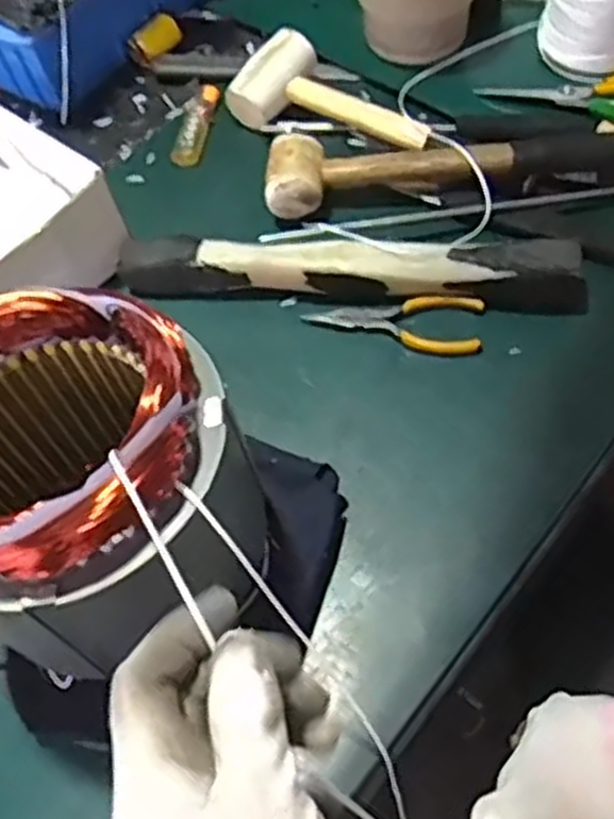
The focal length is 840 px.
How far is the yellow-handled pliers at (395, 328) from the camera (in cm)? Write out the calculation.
Edge pixels: (311, 313), (482, 313)
Actual size across the line of sight ≈ 11.6 cm
Size in the image = 482 - 311 = 171 px
Distance = focal length * actual size / size in the image = 840 * 11.6 / 171 = 57.0 cm
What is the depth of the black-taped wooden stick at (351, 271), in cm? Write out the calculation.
Edge pixels: (118, 274), (585, 277)
Actual size across the line of sight ≈ 32.4 cm
Size in the image = sqrt((585 - 118)^2 + (277 - 274)^2) = 467 px
Distance = focal length * actual size / size in the image = 840 * 32.4 / 467 = 58.3 cm
